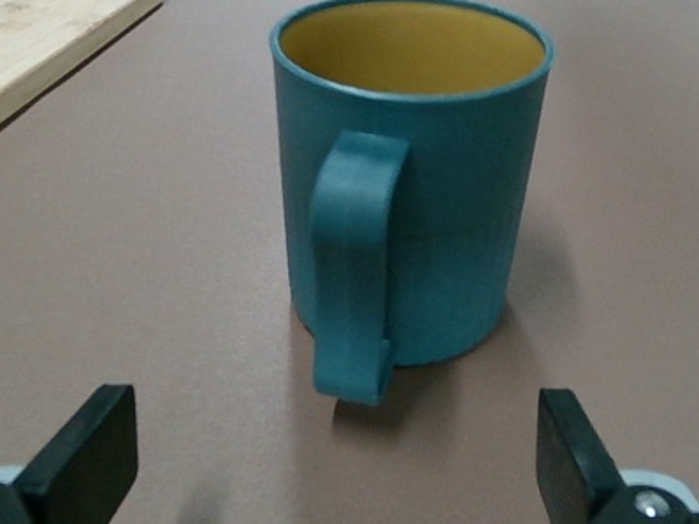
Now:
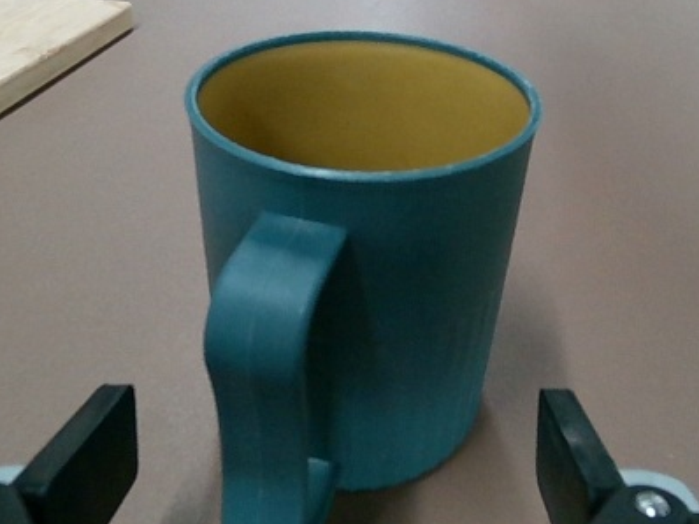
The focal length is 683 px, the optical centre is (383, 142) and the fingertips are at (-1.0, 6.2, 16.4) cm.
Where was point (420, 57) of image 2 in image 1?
[450, 12]
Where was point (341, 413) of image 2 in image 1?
[400, 297]
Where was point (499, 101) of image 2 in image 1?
[518, 44]
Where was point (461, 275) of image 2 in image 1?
[493, 182]
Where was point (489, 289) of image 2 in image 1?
[514, 196]
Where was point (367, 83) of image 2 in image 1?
[406, 35]
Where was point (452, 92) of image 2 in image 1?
[477, 40]
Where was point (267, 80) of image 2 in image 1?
[326, 33]
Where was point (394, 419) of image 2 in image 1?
[440, 305]
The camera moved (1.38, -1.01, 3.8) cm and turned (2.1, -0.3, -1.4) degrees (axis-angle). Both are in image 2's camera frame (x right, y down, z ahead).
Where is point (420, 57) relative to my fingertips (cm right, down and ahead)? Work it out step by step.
Same point in image 1: (450, 12)
Lens distortion: small
Without the rotation = (450, 12) rotated by (-2.1, 0.3, 1.4) degrees = (456, 39)
Shift in x = 456 - 420 = 36 px
Pixels from centre = 456 - 383 = 73 px
Depth = (focal length * move right - pixels from centre * move ahead) / shift = (683 * 1.38 - 73 * 3.8) / 36 = (942.54 - 277.4) / 36 = 665.14 / 36 = 18.5 cm
Right of the camera = (x - centre x) * depth / focal length = (420 - 383) * 18.5 / 683 = 1.0 cm
Down from the camera = (y - centre y) * depth / focal length = (57 - 142) * 18.5 / 683 = -2.3 cm
From the fingertips = (right, down, depth) - fingertips = (1.0, -2.3, 18.5) - (-1.0, 6.2, 16.4) = (2.0, -8.5, 2.1) cm
If I closed now, would that point be between the fingertips? no
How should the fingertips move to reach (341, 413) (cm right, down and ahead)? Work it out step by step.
Same point in image 1: (400, 297)
Lens distortion: small
Without the rotation = (400, 297) rotated by (-2.1, 0.3, 1.4) degrees = (400, 324)
Shift in y = 324 - 413 = -89 px
Pixels from centre = 324 - 142 = 182 px
Depth = (focal length * move down - pixels from centre * move ahead) / shift = (683 * (-1.01) - 182 * 3.8) / (-89) = (-689.83 - 691.6) / (-89) = -1381.43 / (-89) = 15.5 cm
Right of the camera = (x - centre x) * depth / focal length = (341 - 383) * 15.5 / 683 = -1.0 cm
Down from the camera = (y - centre y) * depth / focal length = (413 - 142) * 15.5 / 683 = 6.2 cm
From the fingertips = (right, down, depth) - fingertips = (-1.0, 6.2, 15.5) - (-1.0, 6.2, 16.4) = (0.0, 0.0, -0.9) cm
If I closed now, would that point be between the fingertips? yes
